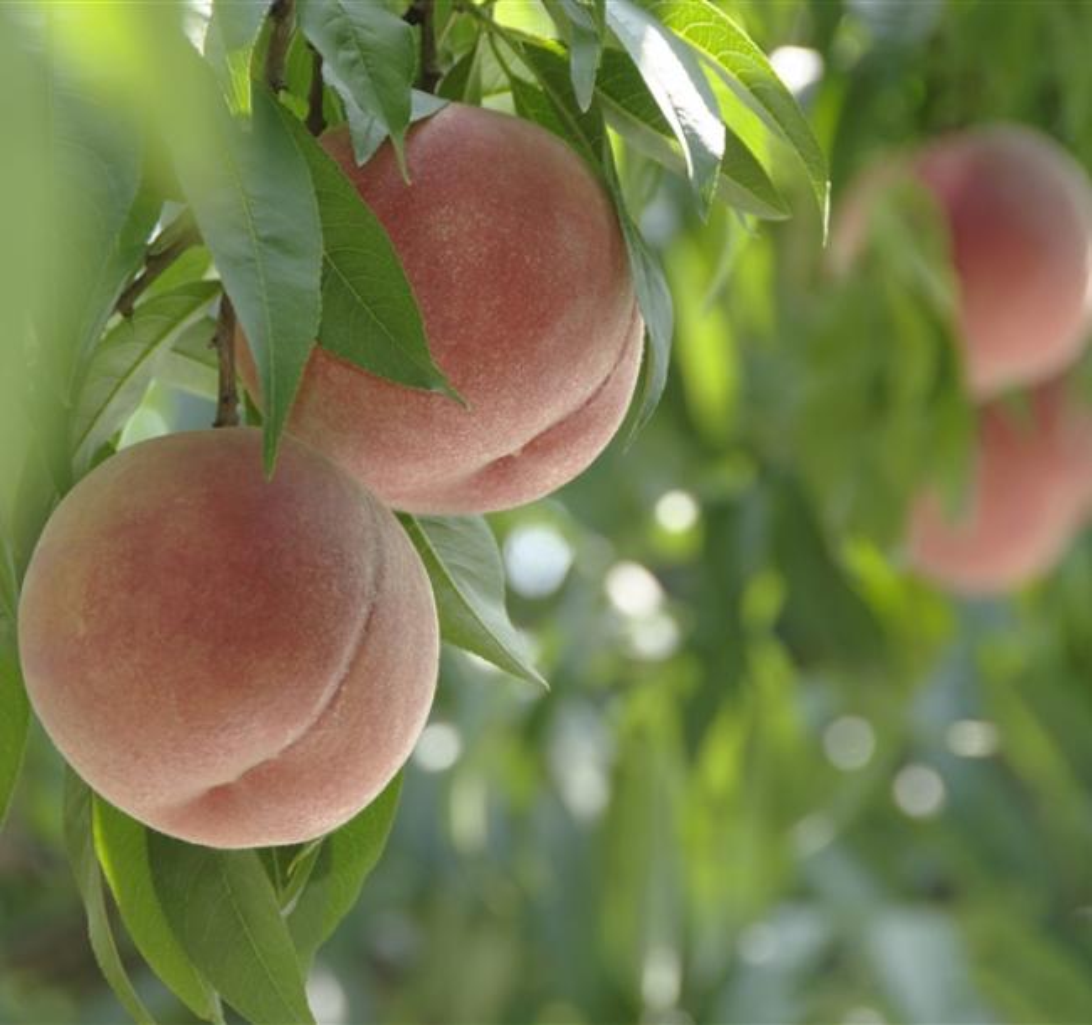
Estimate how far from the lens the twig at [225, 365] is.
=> 73.9 centimetres
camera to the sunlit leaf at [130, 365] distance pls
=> 74.1 centimetres
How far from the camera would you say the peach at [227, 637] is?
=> 69.2 centimetres
